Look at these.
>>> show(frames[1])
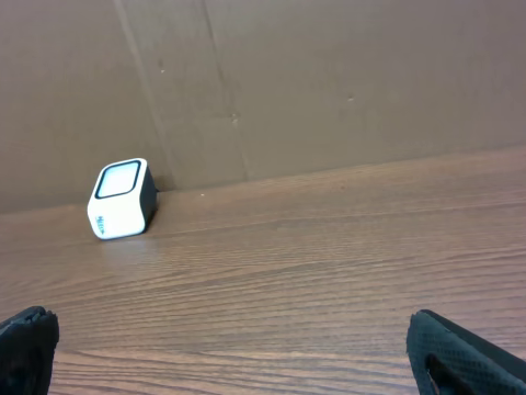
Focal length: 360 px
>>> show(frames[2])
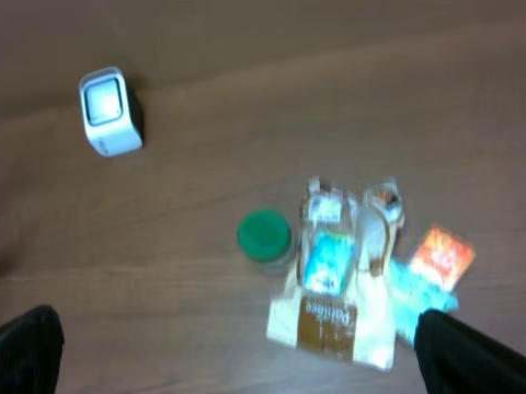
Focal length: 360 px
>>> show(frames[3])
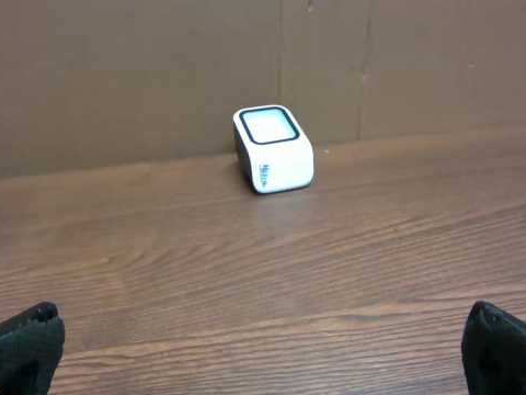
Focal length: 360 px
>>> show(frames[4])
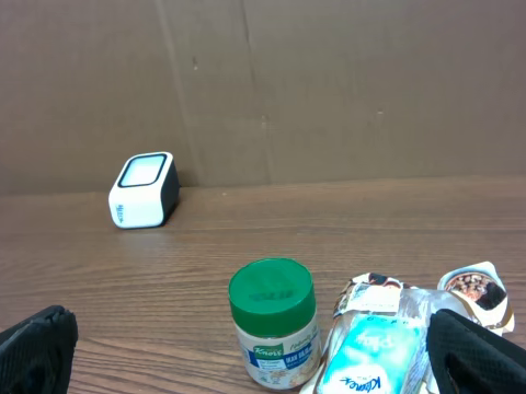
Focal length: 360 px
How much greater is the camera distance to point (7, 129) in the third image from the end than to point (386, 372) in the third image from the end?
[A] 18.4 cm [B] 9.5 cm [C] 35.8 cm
C
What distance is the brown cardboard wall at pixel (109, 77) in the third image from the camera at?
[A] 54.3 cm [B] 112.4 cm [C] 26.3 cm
A
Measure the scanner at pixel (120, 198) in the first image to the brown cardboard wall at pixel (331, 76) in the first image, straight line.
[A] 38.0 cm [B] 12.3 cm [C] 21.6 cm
A
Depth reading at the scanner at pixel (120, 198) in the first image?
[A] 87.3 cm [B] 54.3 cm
B
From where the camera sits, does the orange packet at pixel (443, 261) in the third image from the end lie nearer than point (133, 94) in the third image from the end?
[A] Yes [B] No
A
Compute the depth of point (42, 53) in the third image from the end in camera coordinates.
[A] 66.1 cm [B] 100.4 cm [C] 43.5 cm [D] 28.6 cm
A
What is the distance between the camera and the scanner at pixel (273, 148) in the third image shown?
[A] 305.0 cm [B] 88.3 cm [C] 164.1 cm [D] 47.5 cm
D
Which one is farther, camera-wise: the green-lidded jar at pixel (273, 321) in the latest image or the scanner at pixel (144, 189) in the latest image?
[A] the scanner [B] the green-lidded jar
A
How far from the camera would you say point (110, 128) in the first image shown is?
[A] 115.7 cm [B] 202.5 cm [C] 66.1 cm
C
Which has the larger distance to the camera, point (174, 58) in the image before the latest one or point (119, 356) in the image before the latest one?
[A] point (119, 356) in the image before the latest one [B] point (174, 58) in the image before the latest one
B
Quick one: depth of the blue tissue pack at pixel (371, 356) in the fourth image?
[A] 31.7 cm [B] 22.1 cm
B
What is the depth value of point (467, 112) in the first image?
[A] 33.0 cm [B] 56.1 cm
B
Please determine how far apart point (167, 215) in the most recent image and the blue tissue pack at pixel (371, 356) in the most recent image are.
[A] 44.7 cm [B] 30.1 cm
A
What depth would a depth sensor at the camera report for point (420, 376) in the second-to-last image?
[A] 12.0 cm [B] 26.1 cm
B
